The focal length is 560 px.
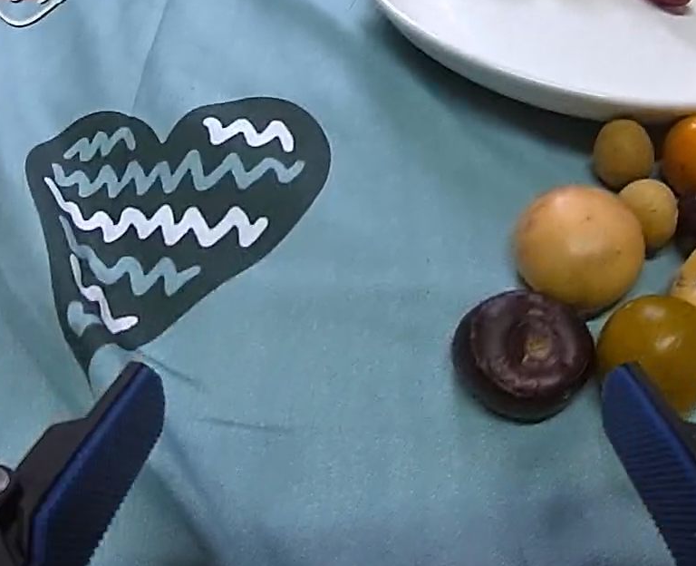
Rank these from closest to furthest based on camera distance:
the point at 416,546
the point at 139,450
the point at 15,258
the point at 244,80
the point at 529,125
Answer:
the point at 139,450, the point at 416,546, the point at 15,258, the point at 529,125, the point at 244,80

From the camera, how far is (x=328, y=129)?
23.7 cm

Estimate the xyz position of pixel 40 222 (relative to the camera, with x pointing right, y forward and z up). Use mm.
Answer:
(-121, 194, 20)

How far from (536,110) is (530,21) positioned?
7.3 centimetres

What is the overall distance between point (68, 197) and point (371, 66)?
157mm

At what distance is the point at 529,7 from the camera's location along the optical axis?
0.908 ft

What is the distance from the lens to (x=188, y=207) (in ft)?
0.711

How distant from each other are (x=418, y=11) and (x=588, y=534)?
0.849ft

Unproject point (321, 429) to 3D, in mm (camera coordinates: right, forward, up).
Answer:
(-8, 167, -45)

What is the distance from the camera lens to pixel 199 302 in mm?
194

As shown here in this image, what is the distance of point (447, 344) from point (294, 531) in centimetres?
7.7

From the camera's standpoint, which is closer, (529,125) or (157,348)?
(157,348)

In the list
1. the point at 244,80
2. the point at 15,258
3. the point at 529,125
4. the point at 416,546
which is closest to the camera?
the point at 416,546

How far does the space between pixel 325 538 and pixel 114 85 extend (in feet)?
0.788

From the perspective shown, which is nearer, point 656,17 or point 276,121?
point 276,121

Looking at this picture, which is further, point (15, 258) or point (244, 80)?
point (244, 80)

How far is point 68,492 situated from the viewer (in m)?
0.075

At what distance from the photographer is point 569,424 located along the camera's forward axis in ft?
0.528

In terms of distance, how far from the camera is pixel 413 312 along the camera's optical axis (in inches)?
7.37

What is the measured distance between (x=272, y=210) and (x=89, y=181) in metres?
0.091

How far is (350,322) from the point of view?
187mm

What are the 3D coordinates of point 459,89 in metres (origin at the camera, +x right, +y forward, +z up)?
(0.052, 0.246, 0.090)

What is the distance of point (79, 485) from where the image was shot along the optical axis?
0.260 feet
